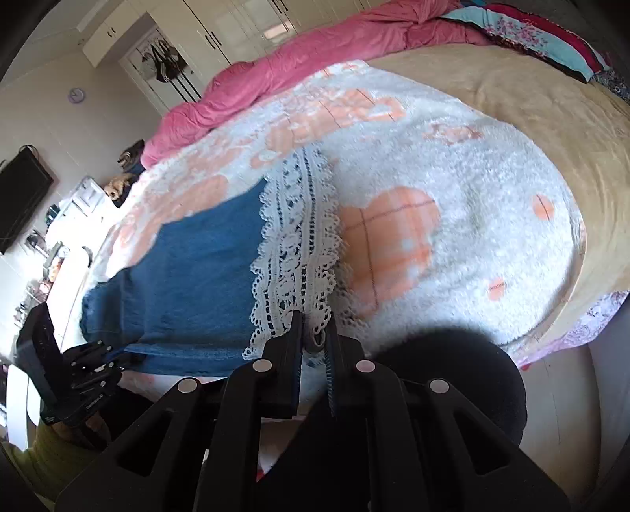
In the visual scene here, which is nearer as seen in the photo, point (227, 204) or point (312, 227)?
point (312, 227)

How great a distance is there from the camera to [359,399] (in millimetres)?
67

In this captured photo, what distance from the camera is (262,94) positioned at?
0.72 metres

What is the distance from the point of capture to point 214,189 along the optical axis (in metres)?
0.38

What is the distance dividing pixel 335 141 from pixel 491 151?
0.19m

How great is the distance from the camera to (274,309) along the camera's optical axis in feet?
0.50

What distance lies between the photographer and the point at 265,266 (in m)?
0.18

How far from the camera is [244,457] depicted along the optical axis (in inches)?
1.58

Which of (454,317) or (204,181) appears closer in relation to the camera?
(454,317)

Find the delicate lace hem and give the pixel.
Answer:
[295,244]

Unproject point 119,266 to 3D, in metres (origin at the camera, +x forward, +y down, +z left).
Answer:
(0.434, 0.016, 0.458)

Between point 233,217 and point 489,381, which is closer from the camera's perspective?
point 489,381

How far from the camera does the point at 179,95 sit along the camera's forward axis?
243.9 centimetres

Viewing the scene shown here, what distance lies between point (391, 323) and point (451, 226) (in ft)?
0.26

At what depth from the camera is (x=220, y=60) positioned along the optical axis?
5.954 feet

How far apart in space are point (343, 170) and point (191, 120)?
2.820ft

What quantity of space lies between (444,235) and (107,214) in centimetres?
202.1

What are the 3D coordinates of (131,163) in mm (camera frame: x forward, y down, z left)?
(1785, -970, 1836)
